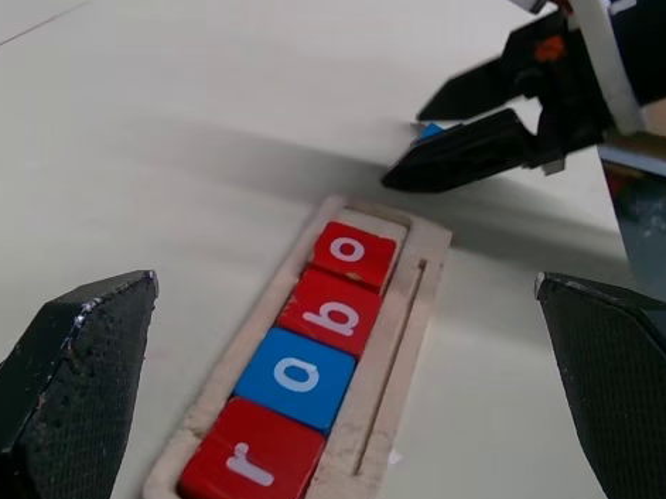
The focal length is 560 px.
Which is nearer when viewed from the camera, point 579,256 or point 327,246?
point 327,246

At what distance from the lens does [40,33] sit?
0.361 metres

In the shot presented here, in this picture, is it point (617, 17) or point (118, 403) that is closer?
point (118, 403)

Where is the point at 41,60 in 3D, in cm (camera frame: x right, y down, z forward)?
(-18.1, -11.8, 33.1)

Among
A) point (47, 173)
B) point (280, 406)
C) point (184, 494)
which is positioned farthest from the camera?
point (47, 173)

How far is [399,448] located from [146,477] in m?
0.075

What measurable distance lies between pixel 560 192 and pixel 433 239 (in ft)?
0.336

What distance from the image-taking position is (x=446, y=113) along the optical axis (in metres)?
0.330

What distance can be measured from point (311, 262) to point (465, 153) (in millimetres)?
102

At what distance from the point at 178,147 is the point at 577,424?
23.7 centimetres

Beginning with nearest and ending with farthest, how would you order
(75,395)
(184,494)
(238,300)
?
(75,395) → (184,494) → (238,300)

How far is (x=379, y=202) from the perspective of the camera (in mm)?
275

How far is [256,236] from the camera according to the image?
0.239 m

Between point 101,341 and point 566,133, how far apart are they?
0.237 meters

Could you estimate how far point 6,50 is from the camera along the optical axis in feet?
1.093

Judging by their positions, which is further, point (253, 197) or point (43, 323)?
point (253, 197)

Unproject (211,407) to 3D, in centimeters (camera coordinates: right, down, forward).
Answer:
(-3.7, 4.8, 16.4)

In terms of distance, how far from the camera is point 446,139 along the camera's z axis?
0.909 ft

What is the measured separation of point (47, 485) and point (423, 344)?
163 millimetres

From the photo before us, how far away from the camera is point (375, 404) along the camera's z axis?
179mm

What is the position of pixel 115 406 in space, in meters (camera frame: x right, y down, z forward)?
(-0.032, 0.023, 0.079)

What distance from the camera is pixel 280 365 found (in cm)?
17.7

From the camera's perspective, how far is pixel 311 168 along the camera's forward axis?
288mm
